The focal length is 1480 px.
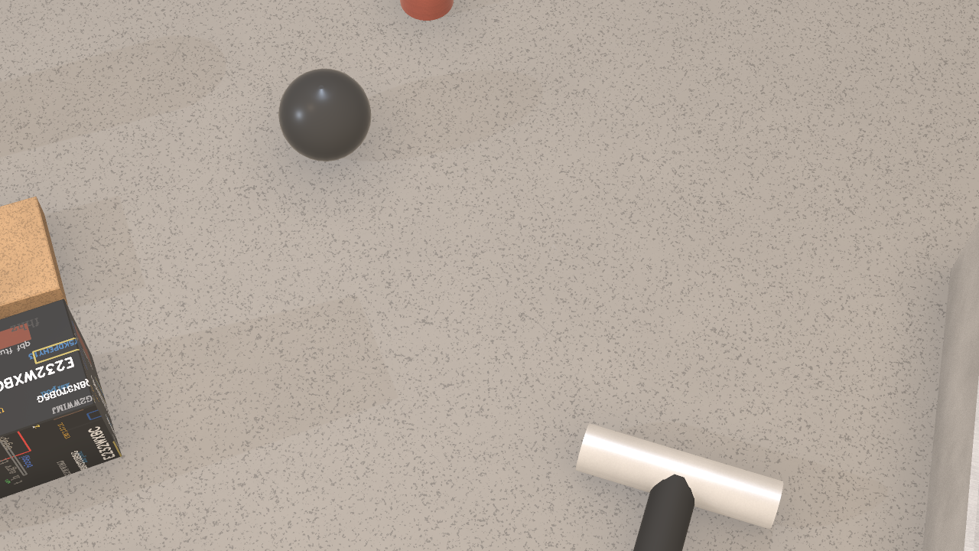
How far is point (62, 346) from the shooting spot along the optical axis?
78.6cm

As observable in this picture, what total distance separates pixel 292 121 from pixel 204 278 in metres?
0.11

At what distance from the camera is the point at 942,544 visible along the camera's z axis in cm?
76.6

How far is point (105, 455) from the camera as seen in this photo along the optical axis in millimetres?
822

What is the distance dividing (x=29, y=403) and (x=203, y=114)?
252 millimetres

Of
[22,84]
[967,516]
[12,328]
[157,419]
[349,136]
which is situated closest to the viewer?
[967,516]

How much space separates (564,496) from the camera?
823mm

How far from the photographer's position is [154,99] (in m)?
0.95

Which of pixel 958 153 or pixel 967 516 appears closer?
pixel 967 516

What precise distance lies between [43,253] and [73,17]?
19.7 centimetres

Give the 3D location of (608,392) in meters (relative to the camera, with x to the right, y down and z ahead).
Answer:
(0.068, 0.068, 0.854)

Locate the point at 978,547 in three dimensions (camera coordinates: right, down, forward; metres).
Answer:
(0.266, 0.148, 0.808)

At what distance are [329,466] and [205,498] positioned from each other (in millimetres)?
70

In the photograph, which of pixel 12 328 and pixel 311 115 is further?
pixel 311 115

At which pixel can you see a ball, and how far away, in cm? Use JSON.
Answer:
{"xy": [324, 115], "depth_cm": 88.5}

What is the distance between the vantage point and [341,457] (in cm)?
83.2

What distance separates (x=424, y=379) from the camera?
0.86 meters

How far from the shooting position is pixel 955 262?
2.908 feet
